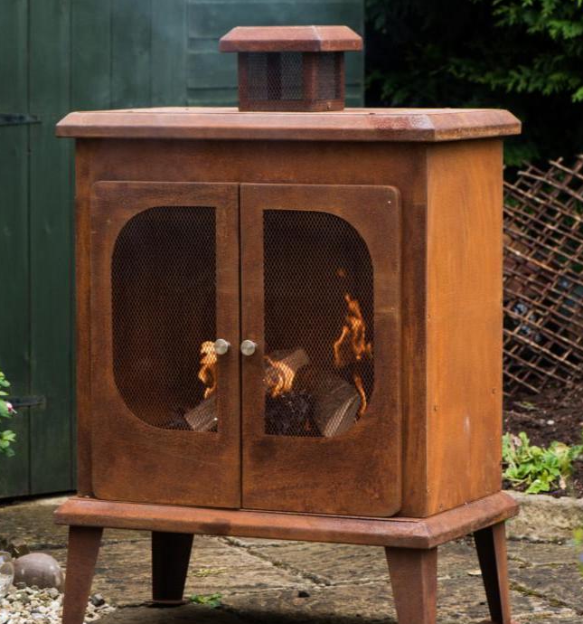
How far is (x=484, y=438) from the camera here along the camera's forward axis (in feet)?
18.7

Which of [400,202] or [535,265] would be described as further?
[535,265]

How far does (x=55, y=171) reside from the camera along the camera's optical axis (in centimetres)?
791

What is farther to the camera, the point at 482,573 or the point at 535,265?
the point at 535,265

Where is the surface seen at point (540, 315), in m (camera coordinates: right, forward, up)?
(0.92, 8.99, -0.01)

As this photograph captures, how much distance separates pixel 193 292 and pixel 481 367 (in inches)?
27.4

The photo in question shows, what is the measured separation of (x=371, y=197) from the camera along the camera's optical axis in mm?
5247

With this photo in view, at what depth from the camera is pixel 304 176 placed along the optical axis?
210 inches

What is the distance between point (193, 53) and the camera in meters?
8.26

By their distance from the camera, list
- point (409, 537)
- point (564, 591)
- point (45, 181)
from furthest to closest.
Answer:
point (45, 181) > point (564, 591) > point (409, 537)

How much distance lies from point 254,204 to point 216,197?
0.10m

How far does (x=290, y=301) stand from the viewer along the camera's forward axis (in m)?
5.38

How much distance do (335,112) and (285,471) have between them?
804mm

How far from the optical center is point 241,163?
17.7 feet

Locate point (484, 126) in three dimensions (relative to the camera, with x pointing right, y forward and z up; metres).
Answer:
(0.44, 5.54, 0.42)

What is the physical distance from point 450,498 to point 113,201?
102cm

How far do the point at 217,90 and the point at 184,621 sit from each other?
2841mm

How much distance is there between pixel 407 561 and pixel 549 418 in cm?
314

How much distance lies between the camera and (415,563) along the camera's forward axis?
5264mm

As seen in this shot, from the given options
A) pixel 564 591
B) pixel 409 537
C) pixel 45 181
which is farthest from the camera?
pixel 45 181

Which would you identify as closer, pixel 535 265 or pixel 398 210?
pixel 398 210

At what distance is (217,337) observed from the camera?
17.8 ft

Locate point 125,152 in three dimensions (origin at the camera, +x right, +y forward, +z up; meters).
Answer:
(-0.38, 5.58, 0.36)
